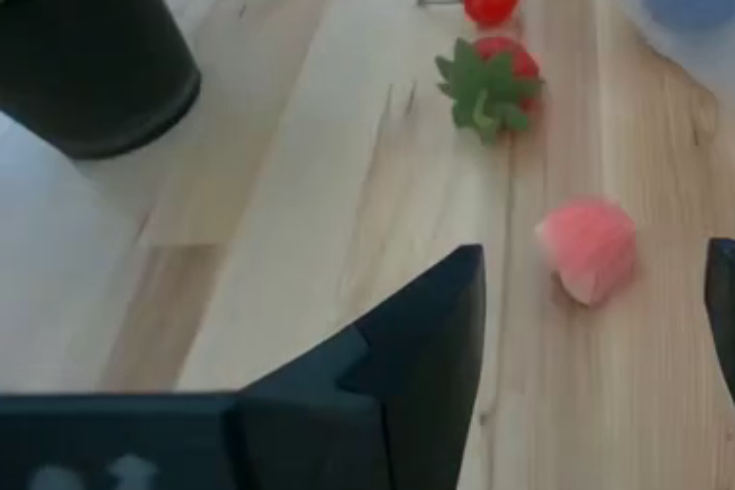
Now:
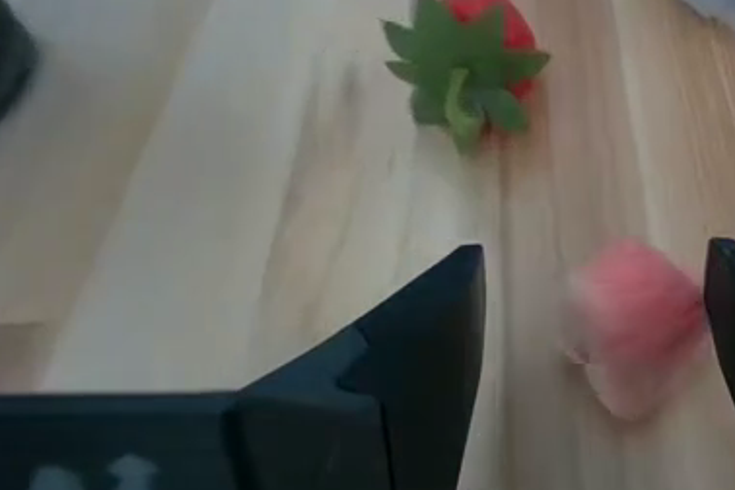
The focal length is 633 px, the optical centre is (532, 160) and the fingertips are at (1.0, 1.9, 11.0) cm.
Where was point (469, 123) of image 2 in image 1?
[490, 123]
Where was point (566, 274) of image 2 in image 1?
[548, 221]
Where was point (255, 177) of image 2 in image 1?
[346, 161]
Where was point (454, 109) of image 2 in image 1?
[480, 116]
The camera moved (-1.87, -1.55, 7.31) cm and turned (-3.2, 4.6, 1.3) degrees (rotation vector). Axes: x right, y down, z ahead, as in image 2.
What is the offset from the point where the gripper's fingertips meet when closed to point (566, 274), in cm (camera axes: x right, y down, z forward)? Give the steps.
In image 1: (548, 221)
Lens distortion: small
Without the rotation = (548, 221) rotated by (3.2, -4.6, -1.3) degrees = (498, 186)
Disparity in y = 186 - 274 = -88 px
Pixels from centre = 186 - 160 = 26 px
Depth = (focal length × move down - pixels from centre × move ahead) / disparity = (633 × (-1.55) - 26 × 7.31) / (-88) = (-981.15 - 190.06) / (-88) = -1171.21 / (-88) = 13.3 cm
Right of the camera = (x - centre x) × depth / focal length = (566 - 532) × 13.3 / 633 = 0.7 cm
Down from the camera = (y - centre y) × depth / focal length = (274 - 160) × 13.3 / 633 = 2.4 cm
From the fingertips = (right, down, depth) - fingertips = (0.7, 2.4, 13.3) - (1.0, 1.9, 11.0) = (-0.3, 0.5, 2.3) cm
Would closing now pinch that exact spot? no
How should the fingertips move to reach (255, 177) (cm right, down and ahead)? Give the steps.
In image 1: (346, 161)
Lens distortion: small
Without the rotation = (346, 161) rotated by (3.2, -4.6, -1.3) degrees = (289, 130)
Disparity in y = 130 - 177 = -47 px
Pixels from centre = 130 - 160 = -30 px
Depth = (focal length × move down - pixels from centre × move ahead) / disparity = (633 × (-1.55) - (-30) × 7.31) / (-47) = (-981.15 - (-219.3)) / (-47) = -761.85 / (-47) = 16.2 cm
Right of the camera = (x - centre x) × depth / focal length = (255 - 532) × 16.2 / 633 = -7.1 cm
Down from the camera = (y - centre y) × depth / focal length = (177 - 160) × 16.2 / 633 = 0.4 cm
From the fingertips = (right, down, depth) - fingertips = (-7.1, 0.4, 16.2) - (1.0, 1.9, 11.0) = (-8.1, -1.5, 5.2) cm
Would closing now pinch that exact spot? no
